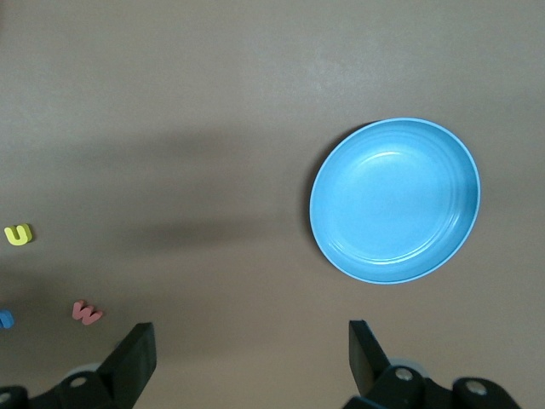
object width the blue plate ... 20 centimetres.
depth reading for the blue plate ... 39 centimetres.
